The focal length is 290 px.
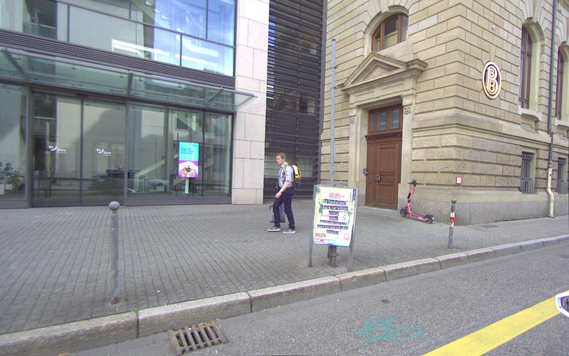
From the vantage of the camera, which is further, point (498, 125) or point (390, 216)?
point (498, 125)

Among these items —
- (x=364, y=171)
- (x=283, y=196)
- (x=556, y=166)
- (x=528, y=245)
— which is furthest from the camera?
(x=556, y=166)

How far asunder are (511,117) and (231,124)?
10.6 meters

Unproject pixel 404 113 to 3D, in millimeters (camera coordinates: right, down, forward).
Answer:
(4148, -2241, 10278)

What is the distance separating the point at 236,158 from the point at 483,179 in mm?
8743

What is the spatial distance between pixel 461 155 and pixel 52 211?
1184cm

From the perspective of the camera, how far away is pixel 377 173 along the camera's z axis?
11879 mm

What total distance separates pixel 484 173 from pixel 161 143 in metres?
26.7

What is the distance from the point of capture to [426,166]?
31.6 ft

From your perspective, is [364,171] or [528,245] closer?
[528,245]

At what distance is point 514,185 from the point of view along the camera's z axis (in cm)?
1189

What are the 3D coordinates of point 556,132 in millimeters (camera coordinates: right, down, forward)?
(12686, -2157, 13712)

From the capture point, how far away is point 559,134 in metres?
13.9

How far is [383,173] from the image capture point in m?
11.7

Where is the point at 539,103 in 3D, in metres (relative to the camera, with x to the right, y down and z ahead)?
(10.67, -3.11, 12.31)

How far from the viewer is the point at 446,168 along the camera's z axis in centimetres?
914

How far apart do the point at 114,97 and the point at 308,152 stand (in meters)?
8.10

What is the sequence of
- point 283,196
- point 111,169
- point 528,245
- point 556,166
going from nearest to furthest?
point 283,196, point 528,245, point 111,169, point 556,166

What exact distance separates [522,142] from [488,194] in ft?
11.1

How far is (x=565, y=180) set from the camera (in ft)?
45.6

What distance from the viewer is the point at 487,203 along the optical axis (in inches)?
397

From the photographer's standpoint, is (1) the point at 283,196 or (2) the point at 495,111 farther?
(2) the point at 495,111

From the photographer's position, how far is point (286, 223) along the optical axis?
688 cm
